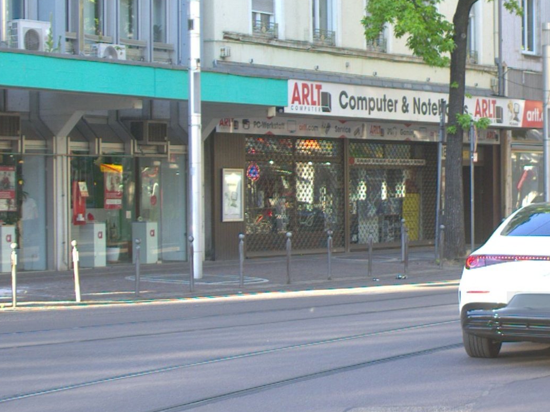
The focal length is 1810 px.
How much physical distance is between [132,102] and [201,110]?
500cm

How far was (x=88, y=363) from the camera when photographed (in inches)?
644

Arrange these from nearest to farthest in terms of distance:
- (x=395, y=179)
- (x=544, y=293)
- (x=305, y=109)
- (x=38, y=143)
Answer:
1. (x=544, y=293)
2. (x=38, y=143)
3. (x=305, y=109)
4. (x=395, y=179)

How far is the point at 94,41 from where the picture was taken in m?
36.3

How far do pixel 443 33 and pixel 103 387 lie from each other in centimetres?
2591

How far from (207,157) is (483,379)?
735 inches

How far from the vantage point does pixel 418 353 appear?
1716 cm

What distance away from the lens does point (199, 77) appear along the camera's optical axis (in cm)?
3471

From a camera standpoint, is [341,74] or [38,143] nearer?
[38,143]

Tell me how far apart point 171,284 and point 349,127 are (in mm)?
12941

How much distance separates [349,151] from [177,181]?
6522 millimetres

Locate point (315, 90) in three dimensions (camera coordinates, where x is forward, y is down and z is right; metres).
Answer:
(38.96, -2.47, 0.88)

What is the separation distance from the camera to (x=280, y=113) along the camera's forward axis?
125ft

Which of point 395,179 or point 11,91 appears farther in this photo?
point 395,179

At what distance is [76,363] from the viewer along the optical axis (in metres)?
16.3

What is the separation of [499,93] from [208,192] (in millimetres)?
15100

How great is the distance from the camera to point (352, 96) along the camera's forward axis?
4025 cm

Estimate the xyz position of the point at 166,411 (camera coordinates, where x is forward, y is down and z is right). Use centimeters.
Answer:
(1270, 144, -76)

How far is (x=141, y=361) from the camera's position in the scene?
53.8 ft

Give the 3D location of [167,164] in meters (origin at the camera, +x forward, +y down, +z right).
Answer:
(39.73, -0.90, -2.37)

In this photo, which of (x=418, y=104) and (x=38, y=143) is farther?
(x=418, y=104)

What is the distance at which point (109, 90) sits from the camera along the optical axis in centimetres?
3242

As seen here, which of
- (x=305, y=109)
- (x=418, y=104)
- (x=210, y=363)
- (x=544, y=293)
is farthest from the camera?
(x=418, y=104)
